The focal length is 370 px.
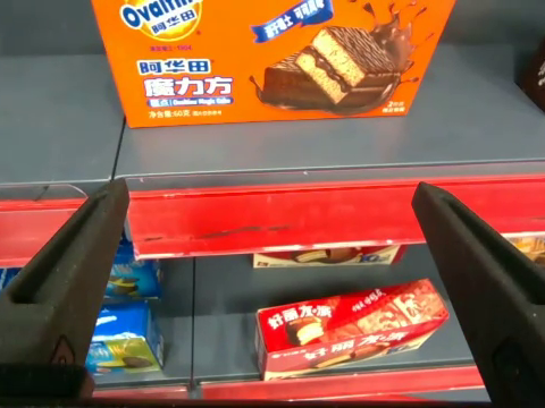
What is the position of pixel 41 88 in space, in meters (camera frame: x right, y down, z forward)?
(-0.155, -0.078, 0.238)

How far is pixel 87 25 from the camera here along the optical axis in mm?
279

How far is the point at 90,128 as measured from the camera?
0.217 meters

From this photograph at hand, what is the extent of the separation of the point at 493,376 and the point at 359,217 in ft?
0.429

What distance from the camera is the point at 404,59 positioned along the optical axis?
209mm

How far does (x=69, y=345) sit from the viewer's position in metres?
0.078

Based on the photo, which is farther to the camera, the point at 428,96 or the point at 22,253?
the point at 428,96

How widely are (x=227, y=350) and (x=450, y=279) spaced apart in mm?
464

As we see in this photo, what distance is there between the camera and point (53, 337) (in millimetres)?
71

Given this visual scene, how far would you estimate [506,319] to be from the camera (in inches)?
3.30

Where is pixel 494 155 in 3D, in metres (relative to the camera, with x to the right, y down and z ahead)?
(0.128, -0.028, 0.223)

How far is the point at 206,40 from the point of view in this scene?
184mm

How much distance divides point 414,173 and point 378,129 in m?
0.036

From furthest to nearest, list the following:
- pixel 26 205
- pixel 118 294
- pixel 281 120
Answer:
pixel 118 294 → pixel 281 120 → pixel 26 205

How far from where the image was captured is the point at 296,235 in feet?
0.703

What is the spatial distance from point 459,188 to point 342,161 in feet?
0.225

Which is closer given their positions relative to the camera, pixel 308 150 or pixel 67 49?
pixel 308 150

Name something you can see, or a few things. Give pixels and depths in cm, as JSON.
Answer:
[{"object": "red box", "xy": [351, 329], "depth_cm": 44.8}, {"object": "orange box", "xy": [271, 57], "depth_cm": 19.6}]
